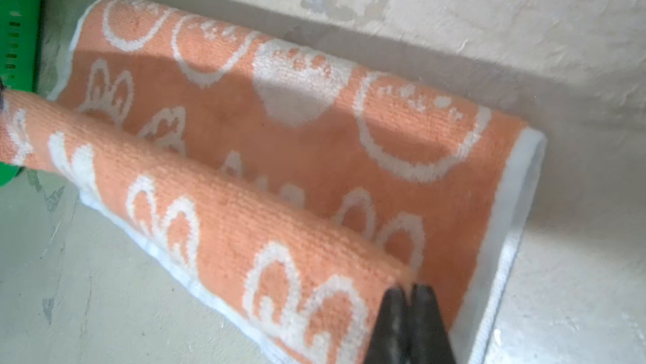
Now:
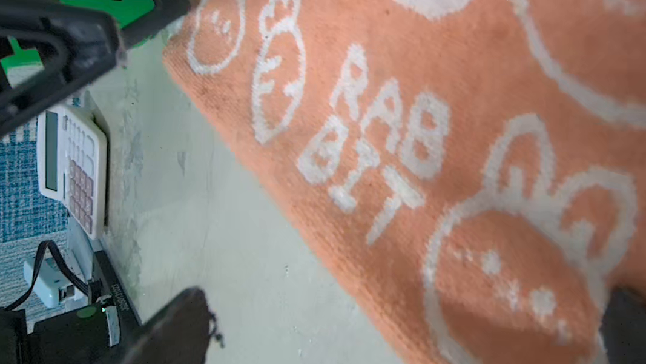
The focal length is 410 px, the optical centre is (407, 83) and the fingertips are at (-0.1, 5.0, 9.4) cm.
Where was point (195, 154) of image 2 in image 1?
[68, 302]
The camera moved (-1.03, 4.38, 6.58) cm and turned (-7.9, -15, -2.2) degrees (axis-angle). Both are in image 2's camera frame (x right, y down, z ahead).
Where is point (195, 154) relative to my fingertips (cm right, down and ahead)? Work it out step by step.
Same point in image 1: (68, 302)
Lens distortion: small, but non-square pixels can throw off triangulation
Depth ≈ 28.1 cm
Right of the camera ≈ -14.5 cm
Down from the camera ≈ 4.6 cm
From the fingertips = (right, down, depth) - fingertips = (-14.5, 4.6, 28.1) - (-0.1, 5.0, 9.4) = (-14.4, -0.4, 18.7) cm
Would closing now pinch that exact spot? no
